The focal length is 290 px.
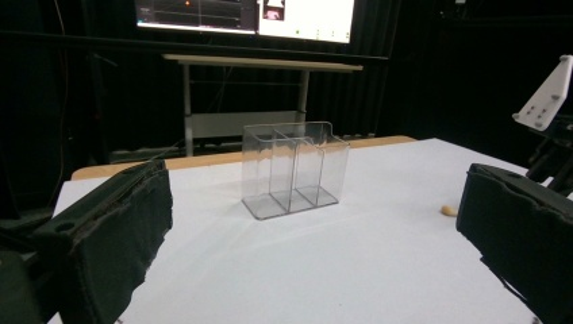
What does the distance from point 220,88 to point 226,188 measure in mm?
1729

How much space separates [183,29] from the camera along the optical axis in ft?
4.99

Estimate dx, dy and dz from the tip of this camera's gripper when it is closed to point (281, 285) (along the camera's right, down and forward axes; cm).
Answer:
(-1.4, 10.3, 14.8)

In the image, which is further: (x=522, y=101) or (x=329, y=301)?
(x=522, y=101)

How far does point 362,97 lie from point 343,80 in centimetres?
30.1

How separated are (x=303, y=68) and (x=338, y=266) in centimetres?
126.7

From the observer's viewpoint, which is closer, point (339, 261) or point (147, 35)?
point (339, 261)

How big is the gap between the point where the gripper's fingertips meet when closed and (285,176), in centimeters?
23.7

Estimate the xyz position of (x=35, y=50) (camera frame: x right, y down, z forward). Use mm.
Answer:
(-983, -439, 1142)

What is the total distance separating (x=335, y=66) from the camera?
141.8 cm

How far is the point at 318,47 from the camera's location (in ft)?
6.28

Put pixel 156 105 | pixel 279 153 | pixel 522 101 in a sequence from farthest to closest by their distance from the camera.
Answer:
1. pixel 156 105
2. pixel 522 101
3. pixel 279 153

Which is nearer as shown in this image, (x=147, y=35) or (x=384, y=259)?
(x=384, y=259)

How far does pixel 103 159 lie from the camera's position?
146.8 cm

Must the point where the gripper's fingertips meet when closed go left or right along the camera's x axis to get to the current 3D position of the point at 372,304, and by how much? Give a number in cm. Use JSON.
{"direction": "right", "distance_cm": 6.4}

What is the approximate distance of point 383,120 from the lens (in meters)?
1.70

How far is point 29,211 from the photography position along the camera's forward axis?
4.400ft

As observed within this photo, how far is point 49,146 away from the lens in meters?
1.26

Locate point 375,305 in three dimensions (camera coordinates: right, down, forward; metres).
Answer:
(0.076, 0.123, 0.250)

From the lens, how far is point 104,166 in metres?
0.50

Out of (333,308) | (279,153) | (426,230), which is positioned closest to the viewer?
(333,308)

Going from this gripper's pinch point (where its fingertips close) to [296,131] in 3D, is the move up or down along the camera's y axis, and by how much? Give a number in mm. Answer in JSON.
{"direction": "up", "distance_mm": 49}

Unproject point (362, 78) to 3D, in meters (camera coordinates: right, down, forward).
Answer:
(0.695, -0.761, 2.667)

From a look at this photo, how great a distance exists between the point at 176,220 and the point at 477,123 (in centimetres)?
142.7

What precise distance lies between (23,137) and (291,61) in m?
1.16

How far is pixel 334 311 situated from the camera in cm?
24.1

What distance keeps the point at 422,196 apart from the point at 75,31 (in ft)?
5.66
